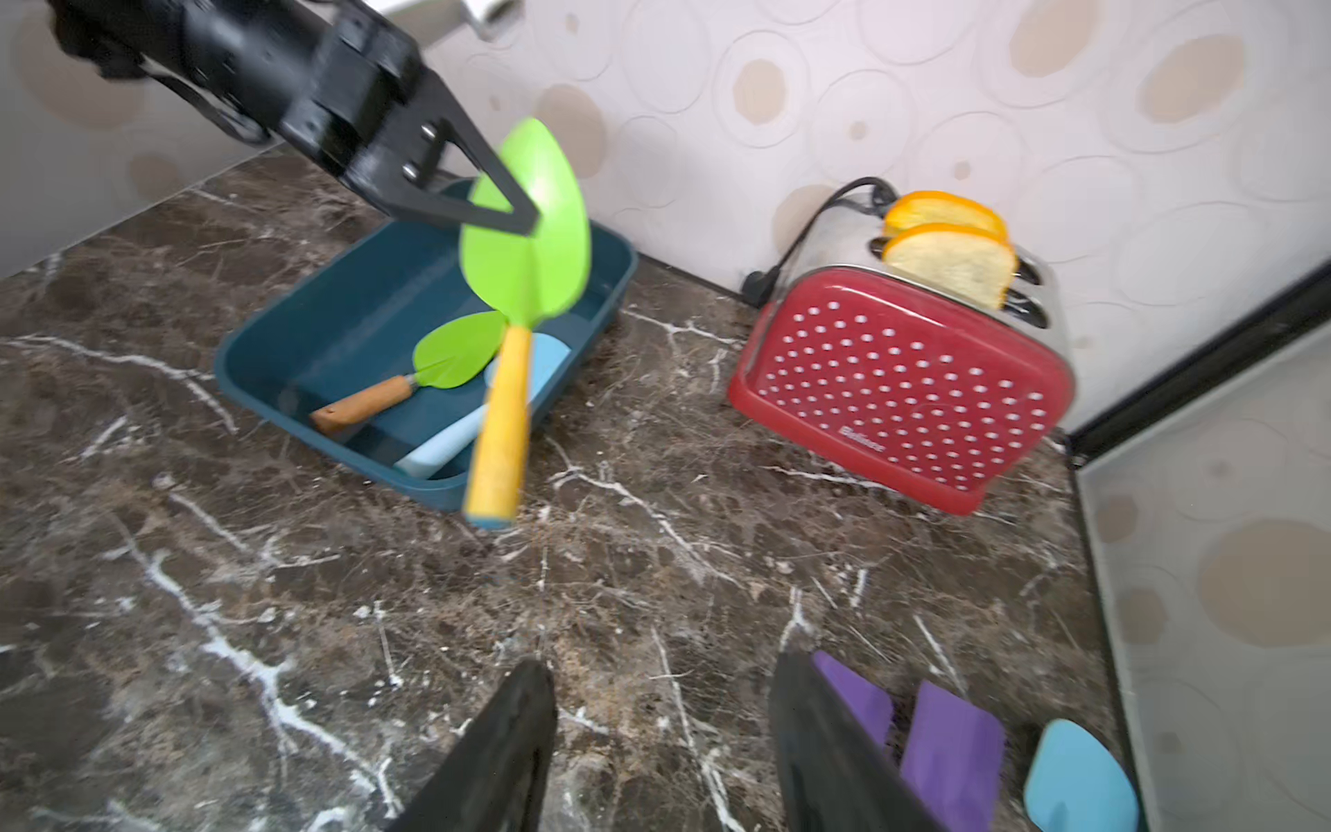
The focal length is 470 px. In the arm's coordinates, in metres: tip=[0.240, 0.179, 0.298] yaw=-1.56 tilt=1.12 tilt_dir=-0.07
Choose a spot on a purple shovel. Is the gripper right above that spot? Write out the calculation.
Purple shovel: at (954, 747)
Where the gripper would land: (593, 761)
Error right in the picture ~ 0.267 m
Error up in the picture ~ 0.013 m
Picture right, in the arm's axes = (cos(yaw), sin(yaw)) = (cos(-1.56), sin(-1.56)) = (0.011, -1.000)
Picture up, in the arm's axes = (-sin(yaw), cos(yaw)) = (1.000, 0.011)
Move = error right * picture right + error up * picture up = 0.267 * (0.011, -1.000) + 0.013 * (1.000, 0.011) = (0.016, -0.267) m
Target = tip + move = (0.240, 0.179) + (0.016, -0.267) = (0.256, -0.088) m
Distance to move = sqrt(0.016**2 + (-0.267)**2) = 0.267 m
Lined up (within 0.02 m)? 0.267 >= 0.02, so no
